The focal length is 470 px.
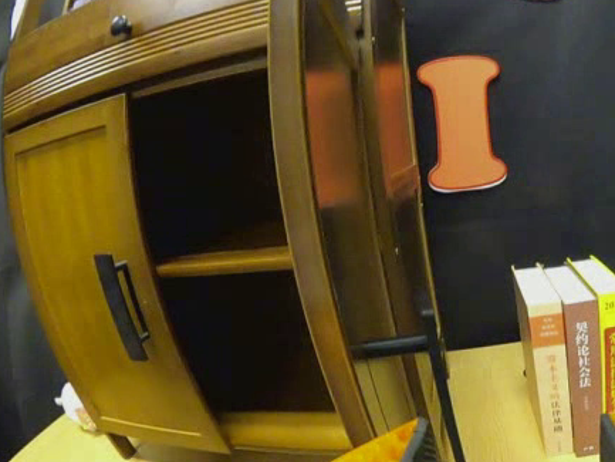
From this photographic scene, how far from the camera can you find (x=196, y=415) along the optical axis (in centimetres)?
58.4

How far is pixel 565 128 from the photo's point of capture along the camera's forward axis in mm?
834

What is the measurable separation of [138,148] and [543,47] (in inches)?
33.32

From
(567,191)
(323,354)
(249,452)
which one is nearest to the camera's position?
(323,354)

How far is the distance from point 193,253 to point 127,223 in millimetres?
99

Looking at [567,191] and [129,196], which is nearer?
[129,196]

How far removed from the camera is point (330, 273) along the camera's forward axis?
6.10 inches

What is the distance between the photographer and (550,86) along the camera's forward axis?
831mm

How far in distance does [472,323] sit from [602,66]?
0.746 metres

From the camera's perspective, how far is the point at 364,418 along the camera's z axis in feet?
0.541

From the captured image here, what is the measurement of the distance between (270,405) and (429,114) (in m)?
0.724

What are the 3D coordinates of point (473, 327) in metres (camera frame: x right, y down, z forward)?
(0.369, 0.258, 0.970)

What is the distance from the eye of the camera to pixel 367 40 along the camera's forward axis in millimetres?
408

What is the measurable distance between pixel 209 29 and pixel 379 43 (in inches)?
7.56

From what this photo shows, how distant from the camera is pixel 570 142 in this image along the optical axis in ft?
2.740

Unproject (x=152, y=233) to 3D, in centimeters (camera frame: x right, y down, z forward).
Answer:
(-20.3, 0.6, 56.0)

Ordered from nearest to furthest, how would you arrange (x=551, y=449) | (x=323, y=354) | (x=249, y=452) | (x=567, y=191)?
(x=323, y=354) < (x=551, y=449) < (x=249, y=452) < (x=567, y=191)

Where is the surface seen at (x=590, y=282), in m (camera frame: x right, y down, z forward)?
(0.337, 0.077, 0.468)

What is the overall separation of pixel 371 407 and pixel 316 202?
0.317ft

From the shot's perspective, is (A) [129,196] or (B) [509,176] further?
(B) [509,176]

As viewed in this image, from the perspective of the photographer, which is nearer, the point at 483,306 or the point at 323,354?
the point at 323,354

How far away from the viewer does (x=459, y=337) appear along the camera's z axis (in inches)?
38.75

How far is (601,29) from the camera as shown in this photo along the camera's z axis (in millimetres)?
772
